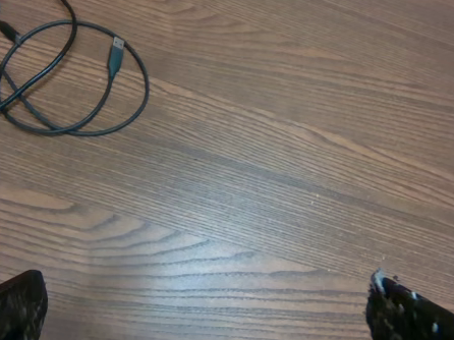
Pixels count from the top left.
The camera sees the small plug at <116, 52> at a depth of 37.2 centimetres.
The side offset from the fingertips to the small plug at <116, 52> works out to 10.7 centimetres to the left.
